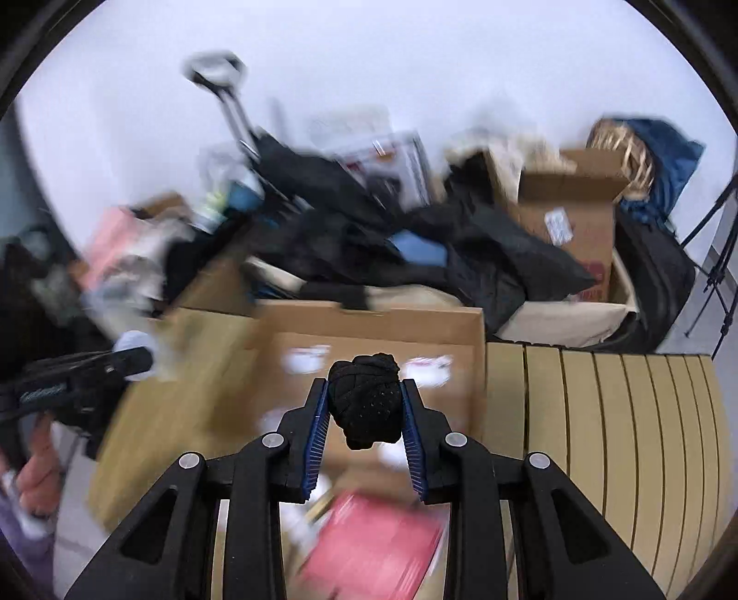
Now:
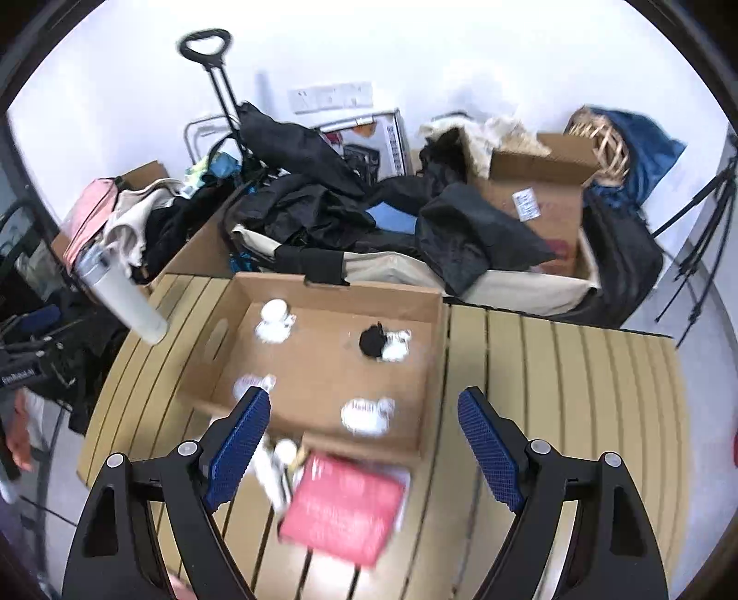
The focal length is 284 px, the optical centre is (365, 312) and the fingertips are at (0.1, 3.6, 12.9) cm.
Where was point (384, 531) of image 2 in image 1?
[419, 573]
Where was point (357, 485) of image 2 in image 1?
[390, 529]
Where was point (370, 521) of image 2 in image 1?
[403, 563]
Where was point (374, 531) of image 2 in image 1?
[408, 573]
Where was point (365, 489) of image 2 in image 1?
[398, 533]
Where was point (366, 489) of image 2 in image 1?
[400, 533]
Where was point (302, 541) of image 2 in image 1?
[328, 580]
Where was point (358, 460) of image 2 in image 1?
[395, 499]
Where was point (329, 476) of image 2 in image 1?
[360, 517]
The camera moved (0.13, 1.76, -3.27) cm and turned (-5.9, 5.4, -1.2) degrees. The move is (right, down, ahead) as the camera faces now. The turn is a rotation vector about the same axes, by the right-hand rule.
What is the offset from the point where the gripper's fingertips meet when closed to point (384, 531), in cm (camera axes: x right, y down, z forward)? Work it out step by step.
Same point in image 1: (419, 573)
Lens distortion: too large to triangulate
Depth ≈ 21.2 cm
Right of the camera ≈ 1.9 cm
Down from the camera ≈ 20.9 cm
Offset = (right, down, depth) - fingertips = (1.9, 20.9, 21.2) - (0.1, 3.6, 12.9) = (1.8, 17.3, 8.3) cm
If I closed now, would that point be between the fingertips? no
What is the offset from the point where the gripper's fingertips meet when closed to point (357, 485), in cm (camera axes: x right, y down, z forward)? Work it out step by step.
Same point in image 1: (390, 529)
Lens distortion: too large to triangulate
Depth ≈ 23.8 cm
Right of the camera ≈ -0.7 cm
Down from the camera ≈ 16.7 cm
Offset = (right, down, depth) - fingertips = (-0.7, 16.7, 23.8) - (0.1, 3.6, 12.9) = (-0.8, 13.1, 10.9) cm
If I closed now, would that point be between the fingertips? no
